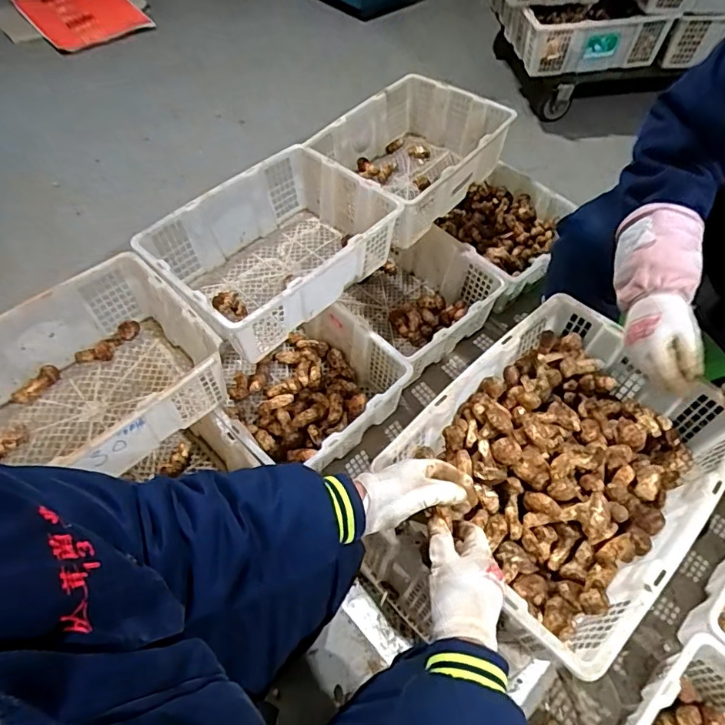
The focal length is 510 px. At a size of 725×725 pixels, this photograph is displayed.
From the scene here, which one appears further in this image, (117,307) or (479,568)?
(117,307)

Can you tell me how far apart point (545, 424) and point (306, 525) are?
0.48m

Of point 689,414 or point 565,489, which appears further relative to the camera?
point 689,414

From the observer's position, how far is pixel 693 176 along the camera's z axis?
70.0 cm

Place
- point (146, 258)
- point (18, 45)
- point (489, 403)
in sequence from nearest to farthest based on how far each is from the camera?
point (489, 403), point (146, 258), point (18, 45)

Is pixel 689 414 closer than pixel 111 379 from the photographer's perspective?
Yes

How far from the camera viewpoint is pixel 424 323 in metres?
1.31

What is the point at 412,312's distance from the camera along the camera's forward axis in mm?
1332

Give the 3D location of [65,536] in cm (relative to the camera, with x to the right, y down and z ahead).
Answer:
(-16.6, 9.7, 28.2)

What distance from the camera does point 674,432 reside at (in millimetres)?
832

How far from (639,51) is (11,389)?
2.01 metres

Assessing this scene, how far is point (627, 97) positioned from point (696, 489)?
1.63m

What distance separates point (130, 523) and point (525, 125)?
197.1 cm

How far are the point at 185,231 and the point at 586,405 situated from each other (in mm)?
865

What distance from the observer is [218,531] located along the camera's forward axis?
0.44m

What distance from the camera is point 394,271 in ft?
4.75

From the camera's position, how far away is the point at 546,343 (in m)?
0.90

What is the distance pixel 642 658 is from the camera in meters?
0.91

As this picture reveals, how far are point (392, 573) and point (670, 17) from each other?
6.002 feet

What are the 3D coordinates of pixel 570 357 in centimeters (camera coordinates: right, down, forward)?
(36.5, -0.9, 88.6)

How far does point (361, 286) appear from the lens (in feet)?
4.76

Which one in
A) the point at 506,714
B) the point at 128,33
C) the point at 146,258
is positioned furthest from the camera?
the point at 128,33

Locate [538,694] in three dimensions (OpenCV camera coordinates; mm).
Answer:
(305, 576, 877)
